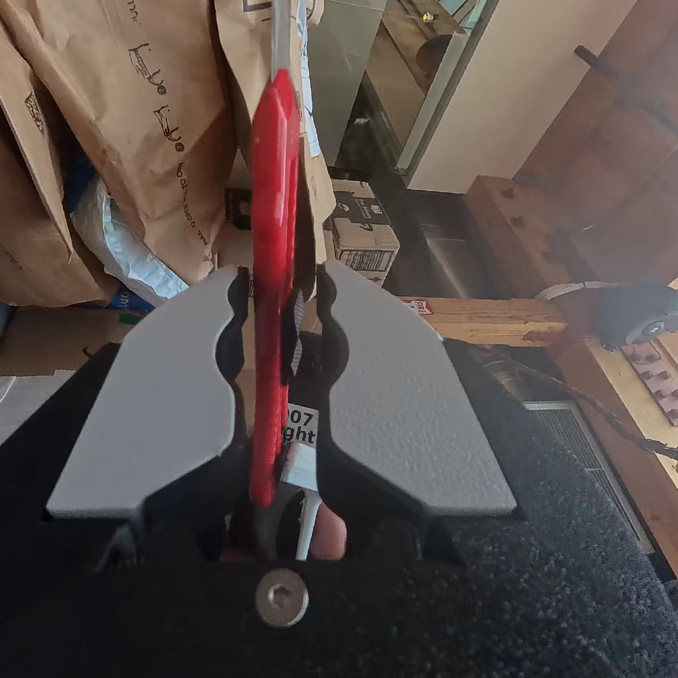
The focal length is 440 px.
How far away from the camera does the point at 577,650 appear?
5.2 centimetres

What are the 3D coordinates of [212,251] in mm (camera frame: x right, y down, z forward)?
(-111, -76, 359)

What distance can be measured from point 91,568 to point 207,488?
0.74 inches

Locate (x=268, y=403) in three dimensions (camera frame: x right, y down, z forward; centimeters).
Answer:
(-2.6, 2.2, 15.3)

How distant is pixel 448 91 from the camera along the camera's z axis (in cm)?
265.9

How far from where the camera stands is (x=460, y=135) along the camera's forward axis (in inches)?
113.26

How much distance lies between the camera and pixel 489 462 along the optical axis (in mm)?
75

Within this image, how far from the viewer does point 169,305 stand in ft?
0.33

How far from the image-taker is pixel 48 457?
0.217ft

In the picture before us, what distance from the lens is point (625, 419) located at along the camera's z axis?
2233 millimetres

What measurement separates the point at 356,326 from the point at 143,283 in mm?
281

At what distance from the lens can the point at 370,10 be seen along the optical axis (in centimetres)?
218.3

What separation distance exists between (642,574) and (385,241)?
55.8 centimetres

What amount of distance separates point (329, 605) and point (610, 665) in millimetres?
31

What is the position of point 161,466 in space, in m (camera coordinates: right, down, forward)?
(-0.028, 0.020, 0.067)

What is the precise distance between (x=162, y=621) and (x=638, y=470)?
101.19 inches

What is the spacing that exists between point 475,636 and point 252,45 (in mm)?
297

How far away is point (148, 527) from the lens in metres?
0.06
